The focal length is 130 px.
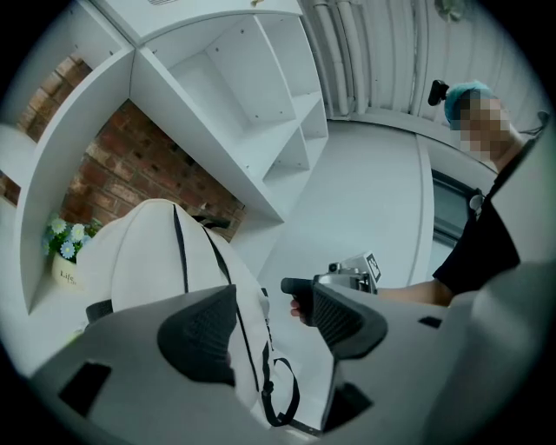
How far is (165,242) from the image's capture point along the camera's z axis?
0.432 ft

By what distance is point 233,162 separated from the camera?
0.297 metres

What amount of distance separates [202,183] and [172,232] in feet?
1.486

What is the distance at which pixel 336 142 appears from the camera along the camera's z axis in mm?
1142

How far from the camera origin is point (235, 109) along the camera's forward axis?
0.443 meters

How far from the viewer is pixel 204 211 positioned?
1.881 ft

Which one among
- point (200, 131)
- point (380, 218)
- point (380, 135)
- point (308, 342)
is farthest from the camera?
point (380, 135)

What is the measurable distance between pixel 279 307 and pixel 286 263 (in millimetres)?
284

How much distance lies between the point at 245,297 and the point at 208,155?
0.366 m

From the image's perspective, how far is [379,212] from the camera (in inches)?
29.79

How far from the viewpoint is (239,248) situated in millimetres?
659

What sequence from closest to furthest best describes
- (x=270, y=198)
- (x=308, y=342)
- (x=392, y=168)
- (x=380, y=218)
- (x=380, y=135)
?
(x=270, y=198)
(x=308, y=342)
(x=380, y=218)
(x=392, y=168)
(x=380, y=135)

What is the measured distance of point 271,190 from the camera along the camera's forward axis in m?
0.704

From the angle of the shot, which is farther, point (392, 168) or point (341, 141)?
point (341, 141)

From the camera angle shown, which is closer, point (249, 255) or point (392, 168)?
point (249, 255)

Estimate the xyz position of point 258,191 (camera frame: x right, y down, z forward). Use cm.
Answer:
(-6.2, -9.5, 40.5)

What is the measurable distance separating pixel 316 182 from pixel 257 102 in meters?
0.749

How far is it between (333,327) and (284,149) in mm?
699

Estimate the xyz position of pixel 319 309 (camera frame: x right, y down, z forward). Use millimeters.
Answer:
(30, 64, 82)

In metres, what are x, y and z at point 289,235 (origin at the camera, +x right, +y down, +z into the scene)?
(0.083, 0.096, 0.928)

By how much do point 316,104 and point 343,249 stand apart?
859mm

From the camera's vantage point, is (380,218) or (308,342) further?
(380,218)

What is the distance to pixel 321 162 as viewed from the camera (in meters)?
1.105
